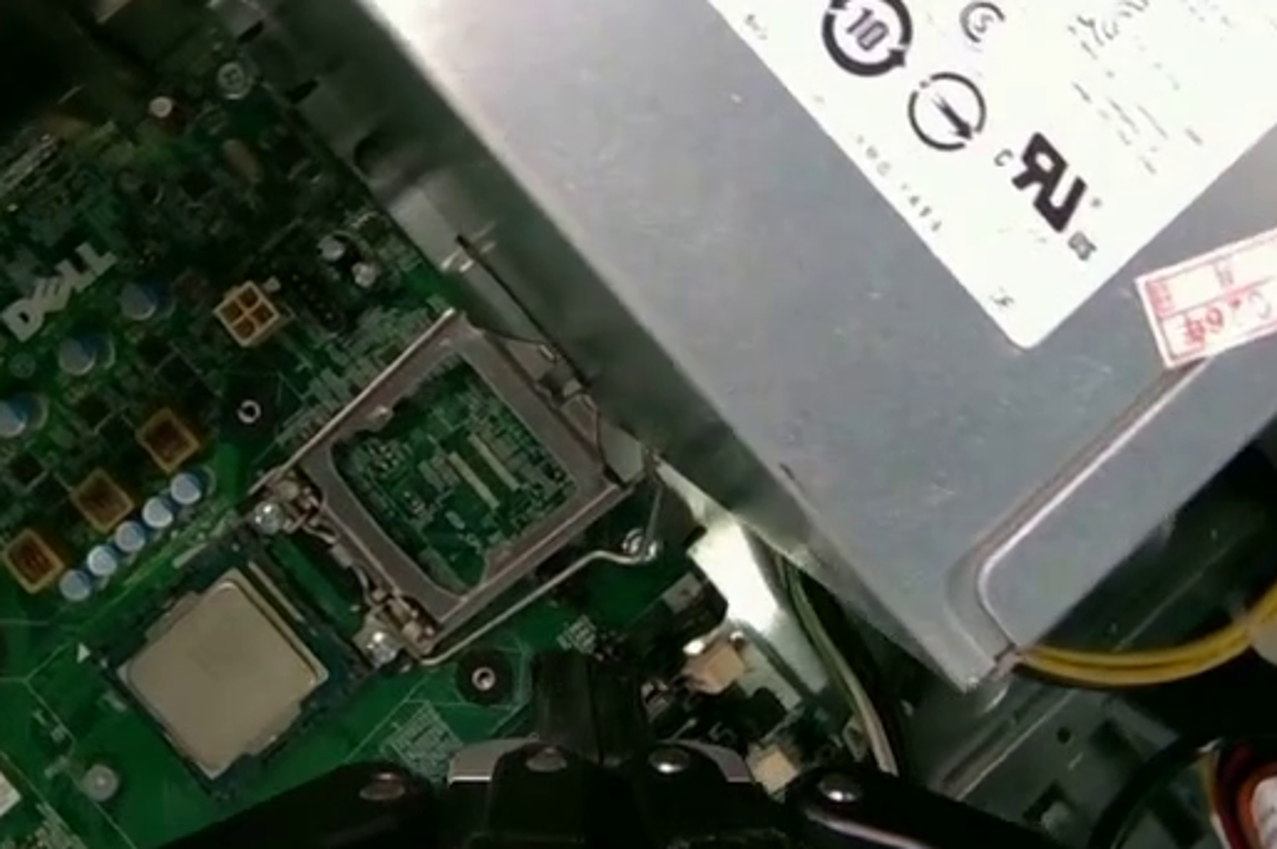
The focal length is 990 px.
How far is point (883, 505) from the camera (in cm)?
7.0
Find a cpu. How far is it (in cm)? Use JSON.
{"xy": [222, 669], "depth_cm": 20.2}
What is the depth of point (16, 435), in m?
0.20
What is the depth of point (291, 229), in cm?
21.0
